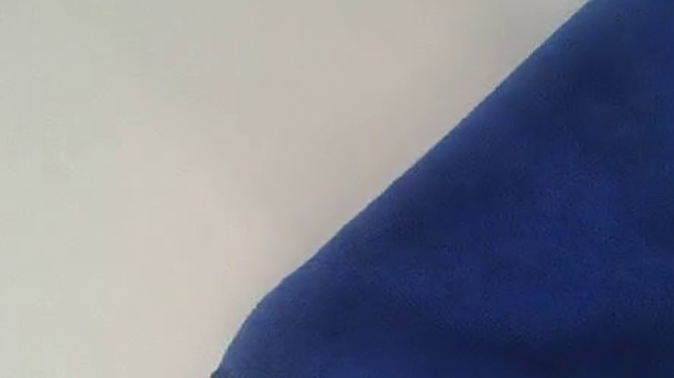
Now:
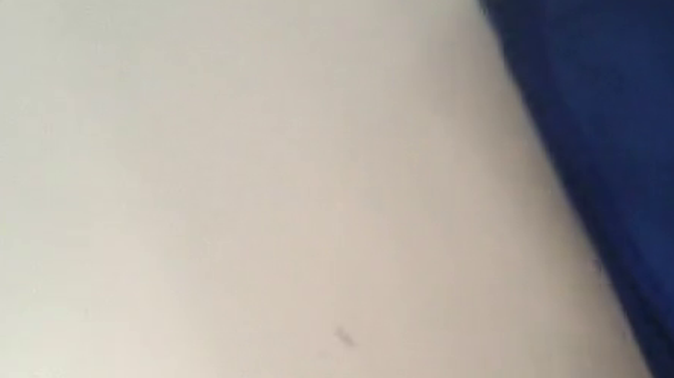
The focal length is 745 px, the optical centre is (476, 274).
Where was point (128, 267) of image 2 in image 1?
out of view
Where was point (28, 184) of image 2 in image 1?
out of view
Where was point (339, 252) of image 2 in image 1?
out of view
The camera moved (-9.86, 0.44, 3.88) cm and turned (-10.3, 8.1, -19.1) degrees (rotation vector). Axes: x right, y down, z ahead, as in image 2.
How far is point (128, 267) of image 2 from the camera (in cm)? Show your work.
Match in image 1: out of view, so can't triangulate
Estimated depth ≈ 20.1 cm
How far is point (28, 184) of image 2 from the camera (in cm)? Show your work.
Match in image 1: out of view, so can't triangulate
Estimated depth ≈ 19.8 cm
